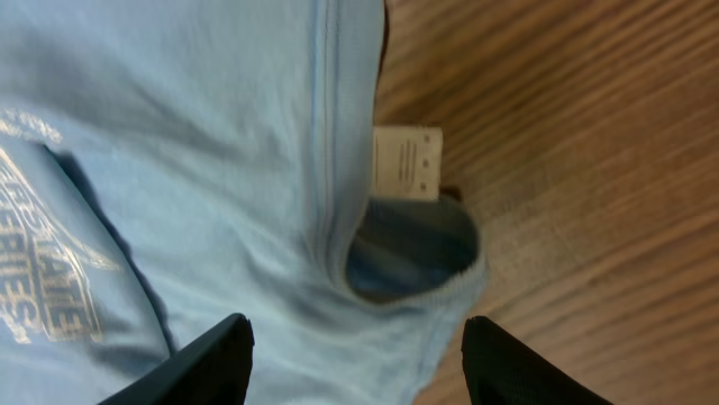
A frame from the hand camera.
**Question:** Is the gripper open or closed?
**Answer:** The gripper is open.

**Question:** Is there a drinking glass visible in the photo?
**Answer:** No, there is not.

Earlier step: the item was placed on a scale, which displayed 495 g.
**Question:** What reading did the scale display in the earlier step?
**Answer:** The scale displayed 495 g.

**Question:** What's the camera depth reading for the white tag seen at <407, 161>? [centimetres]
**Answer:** 13.7 cm

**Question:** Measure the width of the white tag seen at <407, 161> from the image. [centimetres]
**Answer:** 2.5 cm

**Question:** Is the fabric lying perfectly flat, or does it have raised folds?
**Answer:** It has raised folds.

